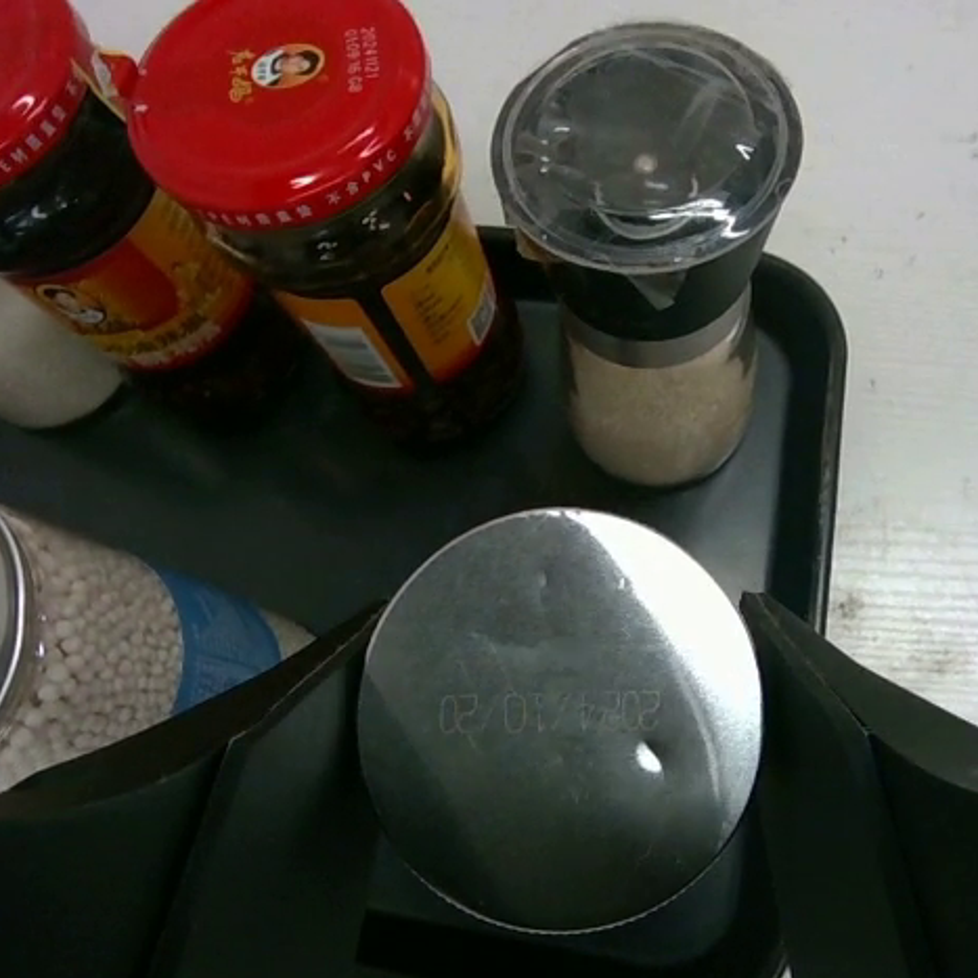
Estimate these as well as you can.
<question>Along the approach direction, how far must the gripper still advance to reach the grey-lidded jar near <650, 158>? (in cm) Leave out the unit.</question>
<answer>7.6</answer>
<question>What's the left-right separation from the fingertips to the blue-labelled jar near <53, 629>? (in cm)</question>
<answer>left by 8.9</answer>
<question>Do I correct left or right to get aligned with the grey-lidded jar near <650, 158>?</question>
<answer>right</answer>
